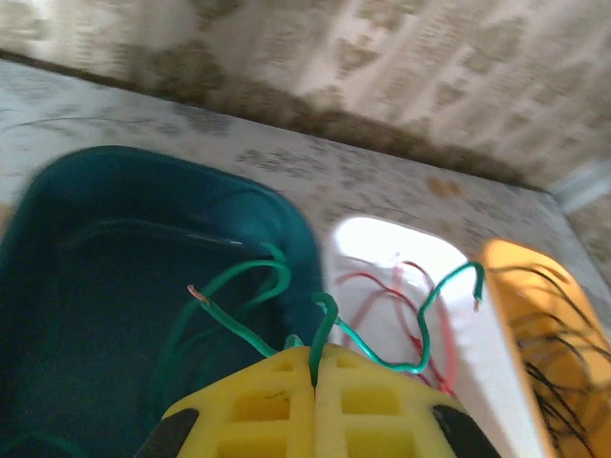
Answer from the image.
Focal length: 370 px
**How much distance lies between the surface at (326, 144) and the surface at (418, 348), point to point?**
238 mm

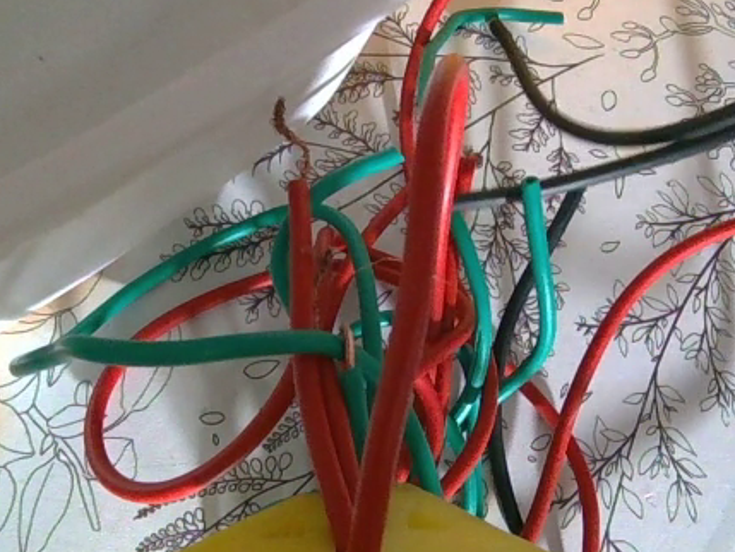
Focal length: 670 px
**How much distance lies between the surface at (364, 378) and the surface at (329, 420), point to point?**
7 mm

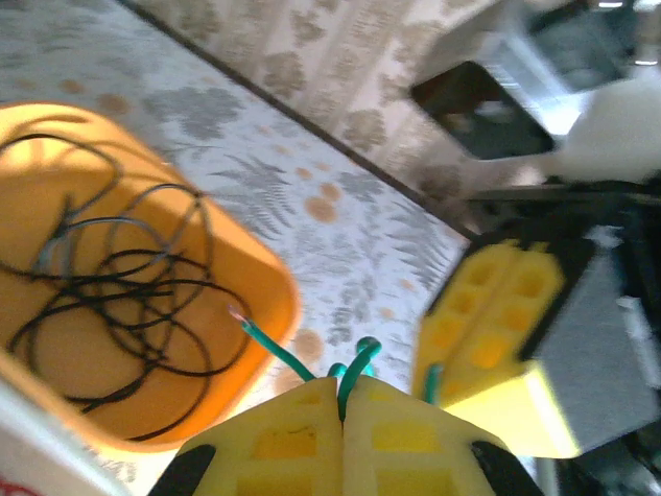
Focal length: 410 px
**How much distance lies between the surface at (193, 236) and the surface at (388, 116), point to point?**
367 mm

